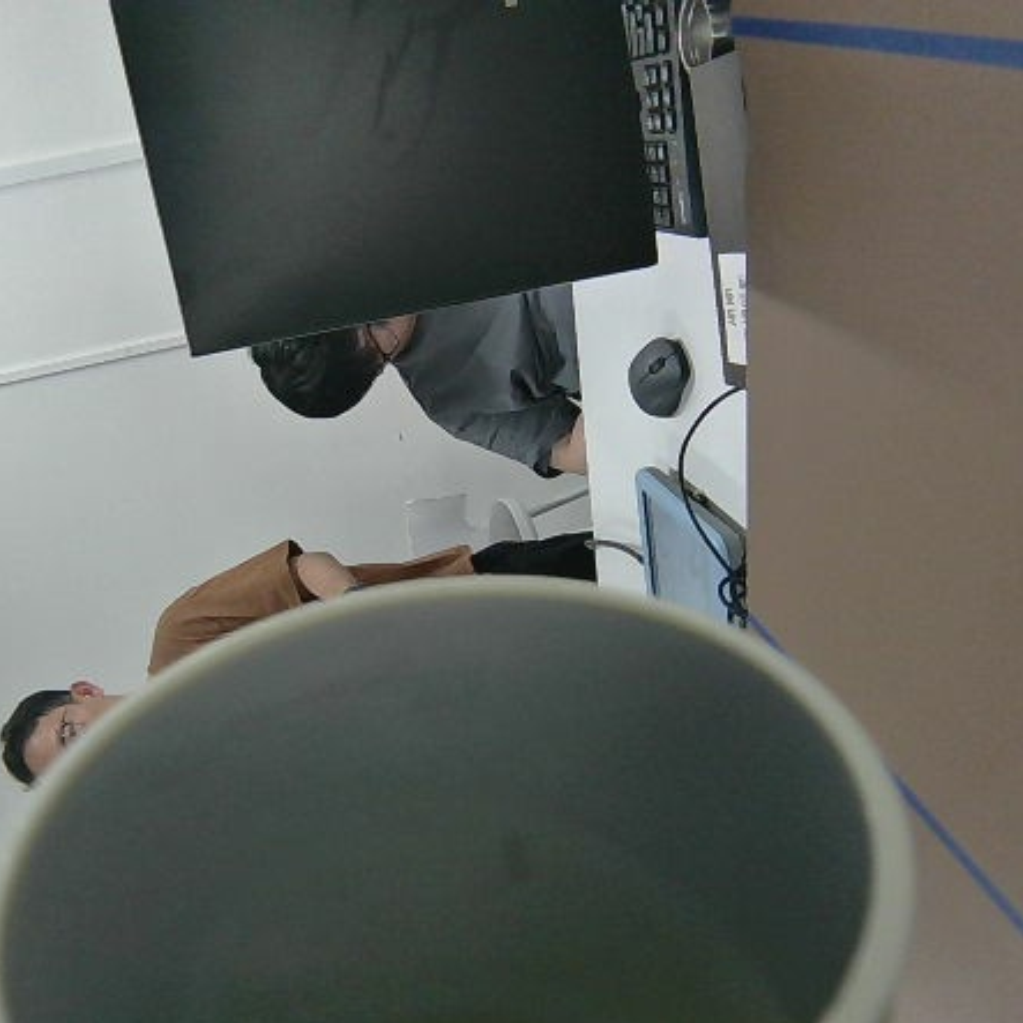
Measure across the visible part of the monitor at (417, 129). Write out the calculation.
Real size ≈ 31.2 cm
Endpoints: (152, 179), (633, 89)
Apparent size = √((633 − 152)² + (179 − 89)²) = 489 px
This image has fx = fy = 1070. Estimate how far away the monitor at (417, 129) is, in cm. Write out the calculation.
Distance from the camera = focal length × real size ÷ apparent size = 1070 × 31.2 ÷ 489 = 68.3 cm
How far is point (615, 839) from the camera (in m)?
0.146
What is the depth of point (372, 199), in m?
0.672
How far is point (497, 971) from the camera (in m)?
0.160
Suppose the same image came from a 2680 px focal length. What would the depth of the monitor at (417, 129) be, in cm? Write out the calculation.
Distance from the camera = focal length × real size ÷ apparent size = 2680 × 31.2 ÷ 489 = 171.0 cm
